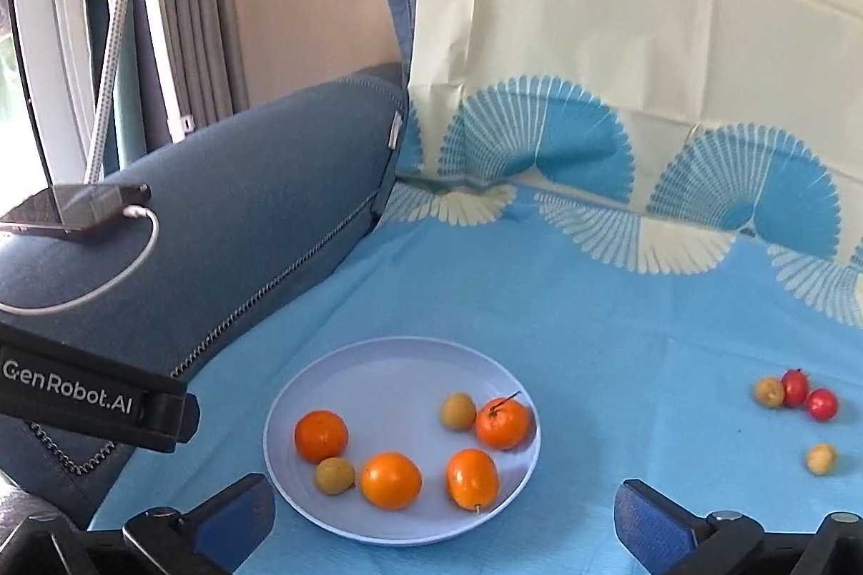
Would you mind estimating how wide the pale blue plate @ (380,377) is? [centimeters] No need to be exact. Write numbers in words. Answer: Twenty centimetres
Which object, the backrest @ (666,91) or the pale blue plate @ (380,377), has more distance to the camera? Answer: The backrest
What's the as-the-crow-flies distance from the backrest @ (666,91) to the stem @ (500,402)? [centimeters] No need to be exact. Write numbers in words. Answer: Forty-seven centimetres
